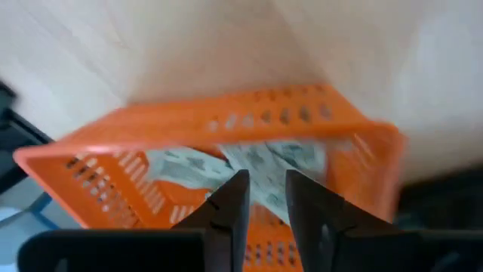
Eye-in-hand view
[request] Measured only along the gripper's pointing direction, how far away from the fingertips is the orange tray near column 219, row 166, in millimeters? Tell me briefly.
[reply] About 45mm along the axis.
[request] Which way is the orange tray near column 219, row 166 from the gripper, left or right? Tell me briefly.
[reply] The answer is left.
